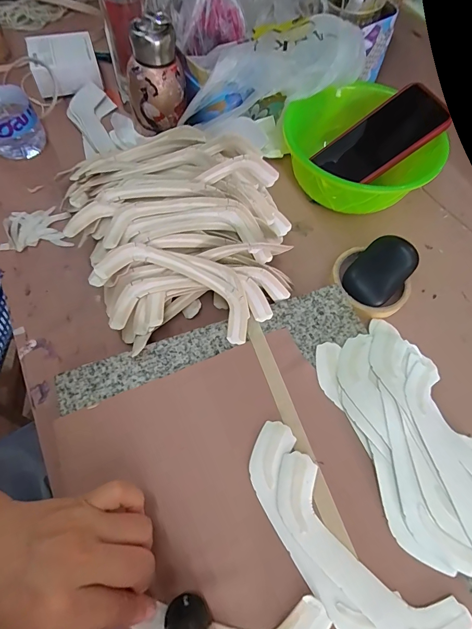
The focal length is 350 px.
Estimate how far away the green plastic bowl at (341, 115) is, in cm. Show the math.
Edges: (283, 137), (449, 138)
Actual span ~ 20.9 cm
Span in the image = sqrt((449 - 283)**2 + (138 - 137)**2) = 166 px
Depth = focal length * actual span / span in the image = 350 * 20.9 / 166 = 44.1 cm
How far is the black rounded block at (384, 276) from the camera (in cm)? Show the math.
Edges: (406, 240), (359, 302)
Actual span ~ 9.0 cm
Span in the image = sqrt((406 - 359)**2 + (302 - 240)**2) = 78 px
Depth = focal length * actual span / span in the image = 350 * 9.0 / 78 = 40.4 cm
